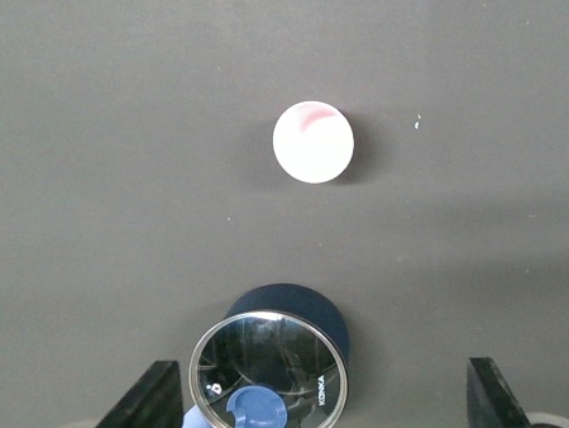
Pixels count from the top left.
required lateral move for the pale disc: left
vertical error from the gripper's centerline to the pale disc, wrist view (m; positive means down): -0.10
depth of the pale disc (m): 0.48
